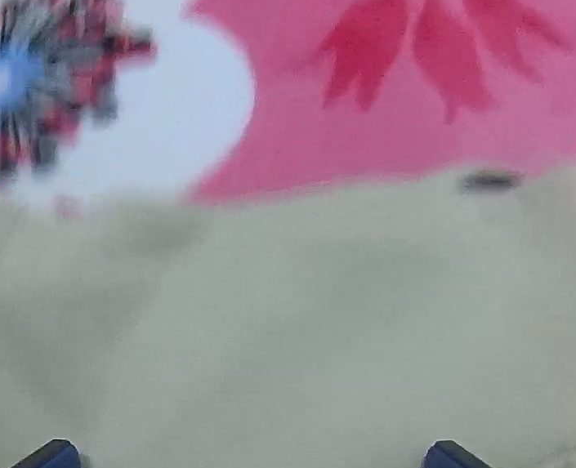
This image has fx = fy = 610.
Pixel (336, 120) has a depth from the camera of 19cm.
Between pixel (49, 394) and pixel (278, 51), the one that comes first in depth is pixel (49, 394).
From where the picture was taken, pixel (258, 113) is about 19cm away.
